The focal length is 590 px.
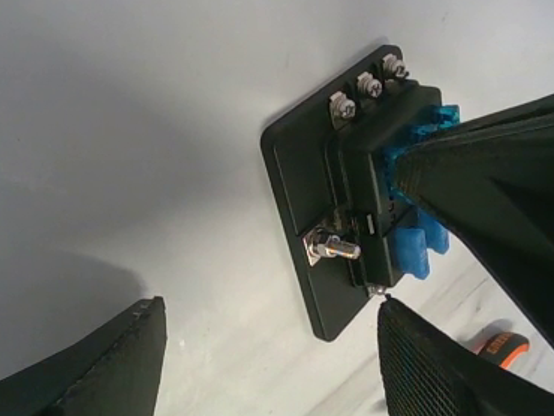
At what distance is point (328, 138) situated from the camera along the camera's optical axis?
17.6 cm

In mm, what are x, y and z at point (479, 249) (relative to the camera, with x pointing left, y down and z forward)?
(-53, 11, 153)

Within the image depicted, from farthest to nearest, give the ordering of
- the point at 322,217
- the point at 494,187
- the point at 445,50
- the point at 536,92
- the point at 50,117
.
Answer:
the point at 536,92 > the point at 445,50 > the point at 322,217 > the point at 494,187 > the point at 50,117

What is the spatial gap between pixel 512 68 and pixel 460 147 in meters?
0.166

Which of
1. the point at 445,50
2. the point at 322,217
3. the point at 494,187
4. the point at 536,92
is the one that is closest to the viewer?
the point at 494,187

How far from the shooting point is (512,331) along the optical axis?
37.4cm

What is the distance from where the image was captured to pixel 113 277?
5.34 inches

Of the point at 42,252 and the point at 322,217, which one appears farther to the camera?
the point at 322,217

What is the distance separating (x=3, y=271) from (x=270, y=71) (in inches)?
3.33

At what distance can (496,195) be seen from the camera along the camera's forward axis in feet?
0.455

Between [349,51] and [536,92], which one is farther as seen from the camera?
[536,92]

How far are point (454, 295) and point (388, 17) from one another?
6.06 inches

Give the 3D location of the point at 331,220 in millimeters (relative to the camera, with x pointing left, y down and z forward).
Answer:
(-17, 4, 183)

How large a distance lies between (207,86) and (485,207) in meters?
0.075

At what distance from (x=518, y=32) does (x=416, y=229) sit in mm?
146

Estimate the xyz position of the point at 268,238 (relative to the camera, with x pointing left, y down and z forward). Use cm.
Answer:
(0.2, 0.9, 17.4)

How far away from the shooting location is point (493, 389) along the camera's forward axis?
8.5 centimetres

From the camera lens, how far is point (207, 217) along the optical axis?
0.504 ft

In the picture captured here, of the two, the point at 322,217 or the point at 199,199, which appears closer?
the point at 199,199

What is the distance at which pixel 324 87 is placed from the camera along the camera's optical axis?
0.177m

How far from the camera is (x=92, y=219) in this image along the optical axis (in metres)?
0.128

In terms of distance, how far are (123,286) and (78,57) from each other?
2.09 inches

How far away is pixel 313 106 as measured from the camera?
16.9 centimetres
